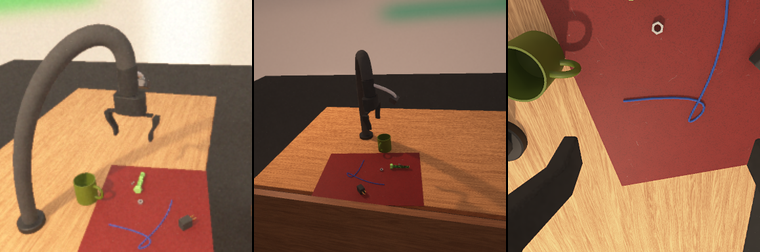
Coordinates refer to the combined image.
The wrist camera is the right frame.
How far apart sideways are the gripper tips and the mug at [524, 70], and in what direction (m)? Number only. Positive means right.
-0.215
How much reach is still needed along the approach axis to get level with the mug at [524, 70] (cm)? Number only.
26.5
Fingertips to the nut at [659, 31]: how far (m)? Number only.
0.269
